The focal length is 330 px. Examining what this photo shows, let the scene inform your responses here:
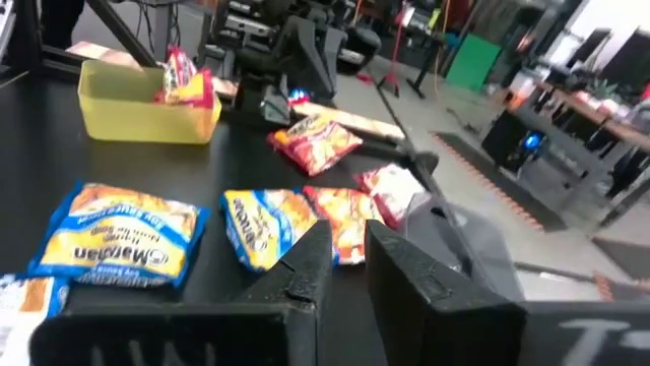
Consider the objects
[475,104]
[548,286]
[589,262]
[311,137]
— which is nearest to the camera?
[311,137]

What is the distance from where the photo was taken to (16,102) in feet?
1.540

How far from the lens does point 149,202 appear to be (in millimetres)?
366

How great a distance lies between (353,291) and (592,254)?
2.932m

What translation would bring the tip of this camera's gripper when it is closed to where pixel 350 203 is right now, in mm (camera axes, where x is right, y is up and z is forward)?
(30, -12, 358)

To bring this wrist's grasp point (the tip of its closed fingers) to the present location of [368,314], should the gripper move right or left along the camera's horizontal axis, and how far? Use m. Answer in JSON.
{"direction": "right", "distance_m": 0.042}

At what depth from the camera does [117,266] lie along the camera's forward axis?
0.302 m

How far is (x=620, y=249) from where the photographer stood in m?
2.736

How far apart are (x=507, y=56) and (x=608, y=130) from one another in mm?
2908

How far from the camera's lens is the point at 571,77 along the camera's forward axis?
3.187 m

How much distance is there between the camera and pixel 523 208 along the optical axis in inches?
108.12

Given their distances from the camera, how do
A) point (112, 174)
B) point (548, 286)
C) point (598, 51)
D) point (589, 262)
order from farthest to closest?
point (598, 51) > point (589, 262) > point (548, 286) > point (112, 174)

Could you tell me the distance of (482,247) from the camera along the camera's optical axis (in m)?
0.481

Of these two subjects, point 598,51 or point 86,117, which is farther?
point 598,51

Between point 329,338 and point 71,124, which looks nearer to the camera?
point 329,338

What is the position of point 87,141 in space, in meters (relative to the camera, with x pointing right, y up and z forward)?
(-0.321, 0.055, 0.453)

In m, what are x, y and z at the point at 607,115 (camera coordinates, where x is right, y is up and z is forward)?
(2.259, 0.524, 2.604)

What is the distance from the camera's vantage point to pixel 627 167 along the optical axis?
296.7 cm

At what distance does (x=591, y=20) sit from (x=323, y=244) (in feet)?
18.191

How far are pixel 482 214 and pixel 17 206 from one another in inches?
102.66

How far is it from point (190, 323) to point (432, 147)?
335.0 cm

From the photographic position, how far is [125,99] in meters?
0.538

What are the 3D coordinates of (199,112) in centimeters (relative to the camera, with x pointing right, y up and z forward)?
(-18.3, 10.4, 49.8)

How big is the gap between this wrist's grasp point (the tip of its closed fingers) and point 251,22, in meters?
0.282

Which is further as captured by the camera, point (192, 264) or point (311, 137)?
point (311, 137)

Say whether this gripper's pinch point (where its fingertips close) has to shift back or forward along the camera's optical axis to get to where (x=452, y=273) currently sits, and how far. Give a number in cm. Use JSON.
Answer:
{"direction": "back", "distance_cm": 3.9}

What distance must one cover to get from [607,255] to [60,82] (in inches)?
135.15
